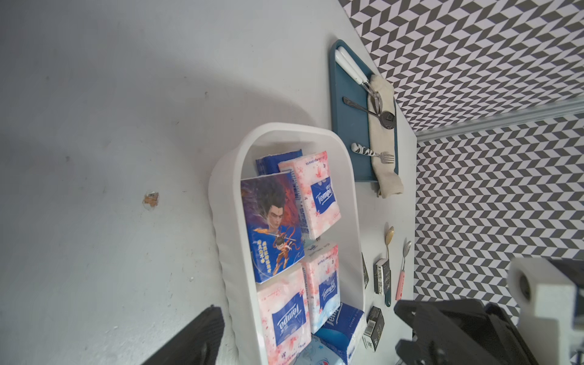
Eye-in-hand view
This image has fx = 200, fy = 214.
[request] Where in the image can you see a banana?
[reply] banana not found
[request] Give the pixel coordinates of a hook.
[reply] can't see any hook
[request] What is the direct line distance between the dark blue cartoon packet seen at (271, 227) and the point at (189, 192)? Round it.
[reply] 0.07 metres
